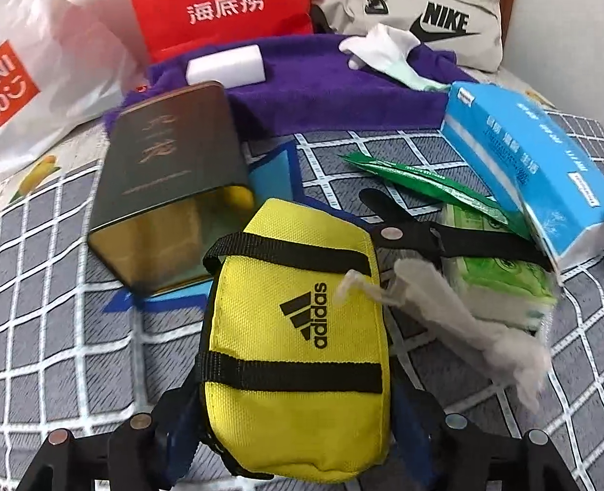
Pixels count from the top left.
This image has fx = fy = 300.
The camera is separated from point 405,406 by 0.08 metres.
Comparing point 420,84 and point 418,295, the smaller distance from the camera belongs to point 418,295.
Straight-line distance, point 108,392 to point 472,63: 0.60 metres.
